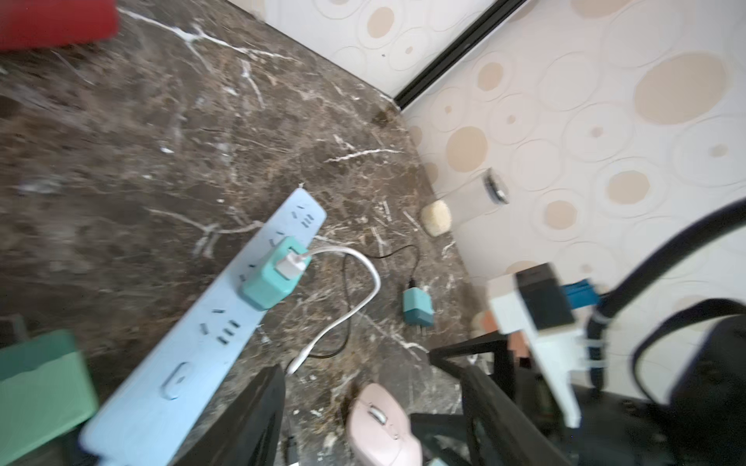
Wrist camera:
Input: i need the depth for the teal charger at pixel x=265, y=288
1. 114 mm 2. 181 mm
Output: 2. 181 mm
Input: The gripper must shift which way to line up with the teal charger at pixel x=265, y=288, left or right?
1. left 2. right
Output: 1. left
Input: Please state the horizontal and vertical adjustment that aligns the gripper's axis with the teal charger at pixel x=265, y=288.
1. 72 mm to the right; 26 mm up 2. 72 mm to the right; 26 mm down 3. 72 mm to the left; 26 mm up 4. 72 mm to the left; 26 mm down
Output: 4. 72 mm to the left; 26 mm down
